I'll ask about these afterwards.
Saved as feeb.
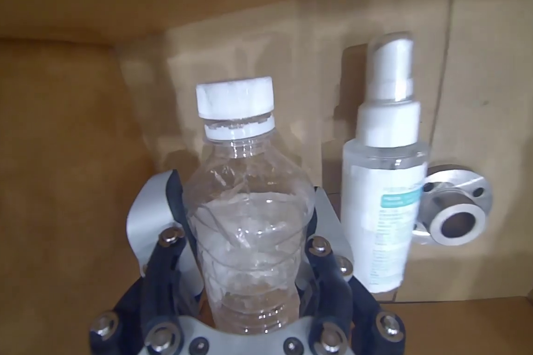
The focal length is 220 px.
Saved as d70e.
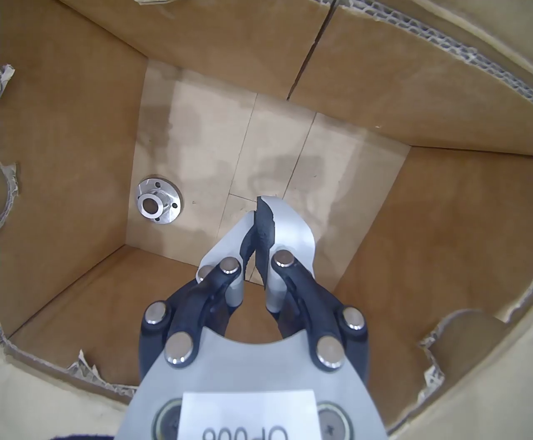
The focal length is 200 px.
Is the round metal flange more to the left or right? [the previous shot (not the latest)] right
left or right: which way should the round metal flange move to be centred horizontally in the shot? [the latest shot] right
